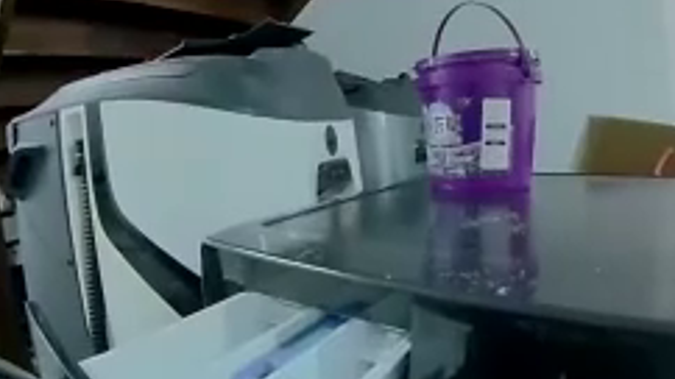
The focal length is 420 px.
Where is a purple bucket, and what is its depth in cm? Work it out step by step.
Position in the image: (478, 121)
Endpoints: (422, 98), (534, 98)
Apparent size = 534 - 422 = 112 px
Actual size ≈ 13.9 cm
Distance = focal length · actual size / apparent size = 420 · 13.9 / 112 = 52.1 cm
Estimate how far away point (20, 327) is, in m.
1.349
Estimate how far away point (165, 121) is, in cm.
57.4
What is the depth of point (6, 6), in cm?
105.7
